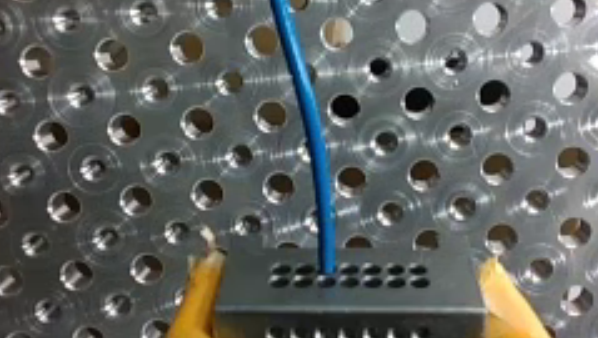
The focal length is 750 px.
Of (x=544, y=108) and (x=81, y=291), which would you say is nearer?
(x=544, y=108)

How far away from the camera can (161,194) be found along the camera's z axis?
0.691ft

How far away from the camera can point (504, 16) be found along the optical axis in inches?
7.67

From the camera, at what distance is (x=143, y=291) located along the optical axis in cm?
21.7

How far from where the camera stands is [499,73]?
19.7 centimetres

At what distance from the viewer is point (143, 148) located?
8.20 inches

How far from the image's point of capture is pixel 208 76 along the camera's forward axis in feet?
0.665

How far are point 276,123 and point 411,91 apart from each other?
0.038m

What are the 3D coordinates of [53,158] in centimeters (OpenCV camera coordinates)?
(-6.7, -0.3, 21.0)

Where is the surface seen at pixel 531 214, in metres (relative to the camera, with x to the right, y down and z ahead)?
(0.064, 0.012, 0.204)

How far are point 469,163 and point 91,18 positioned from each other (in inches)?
4.23

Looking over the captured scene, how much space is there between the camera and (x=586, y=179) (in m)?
0.201

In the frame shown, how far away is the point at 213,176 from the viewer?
209 millimetres

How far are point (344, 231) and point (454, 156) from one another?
0.037 meters

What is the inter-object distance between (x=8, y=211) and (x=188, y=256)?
5.2 centimetres

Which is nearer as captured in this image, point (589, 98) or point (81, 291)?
point (589, 98)

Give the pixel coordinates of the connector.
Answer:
(349,291)
